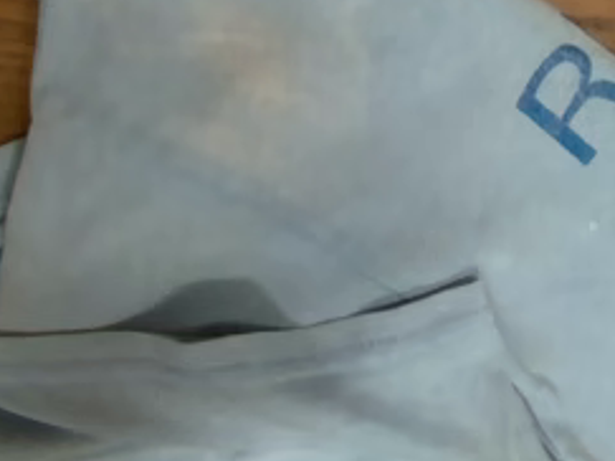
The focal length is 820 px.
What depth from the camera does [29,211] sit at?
0.246 m

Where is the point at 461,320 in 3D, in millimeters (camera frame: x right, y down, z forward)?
(46, 27, 255)

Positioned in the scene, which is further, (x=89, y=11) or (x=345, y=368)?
(x=345, y=368)

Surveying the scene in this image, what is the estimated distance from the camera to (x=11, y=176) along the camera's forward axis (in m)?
0.248

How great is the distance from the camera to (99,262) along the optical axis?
0.252 m

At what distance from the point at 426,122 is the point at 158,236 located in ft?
0.298

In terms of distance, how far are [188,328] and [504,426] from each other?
10.6 centimetres

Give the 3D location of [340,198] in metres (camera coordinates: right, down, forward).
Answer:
(0.010, -0.010, 0.262)

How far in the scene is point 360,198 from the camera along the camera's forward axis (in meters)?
0.263

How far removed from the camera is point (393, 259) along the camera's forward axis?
0.873 ft

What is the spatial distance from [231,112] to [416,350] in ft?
0.303

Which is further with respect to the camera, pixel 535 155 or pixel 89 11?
pixel 535 155

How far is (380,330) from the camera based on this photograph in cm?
26.2

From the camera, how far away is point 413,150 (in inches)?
10.30

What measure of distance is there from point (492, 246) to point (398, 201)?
0.105ft

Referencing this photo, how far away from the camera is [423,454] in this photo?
0.265 m

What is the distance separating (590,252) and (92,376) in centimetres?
16.1

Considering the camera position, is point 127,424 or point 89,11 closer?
point 89,11

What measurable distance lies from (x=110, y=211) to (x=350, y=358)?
0.090 meters

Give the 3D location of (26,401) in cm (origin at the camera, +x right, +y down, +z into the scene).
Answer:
(-8.9, 5.4, 25.3)

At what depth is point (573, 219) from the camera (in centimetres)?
26.2
